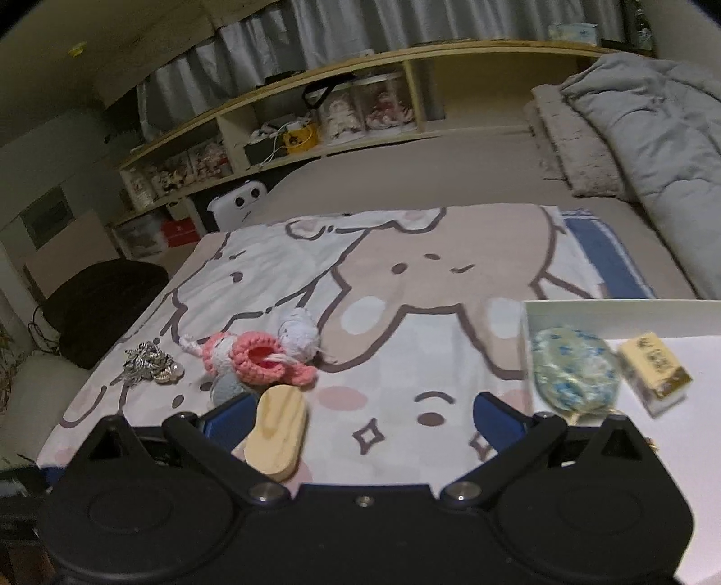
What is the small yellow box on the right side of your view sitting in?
A white open box
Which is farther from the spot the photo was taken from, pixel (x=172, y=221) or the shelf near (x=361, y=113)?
Pixel (x=172, y=221)
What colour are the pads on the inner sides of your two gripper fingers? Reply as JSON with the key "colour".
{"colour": "blue"}
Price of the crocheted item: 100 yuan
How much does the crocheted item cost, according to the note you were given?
100 yuan
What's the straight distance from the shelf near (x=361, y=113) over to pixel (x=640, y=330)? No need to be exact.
111 cm
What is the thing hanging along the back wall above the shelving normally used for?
A curtain is used to cover a window and block light or give privacy.
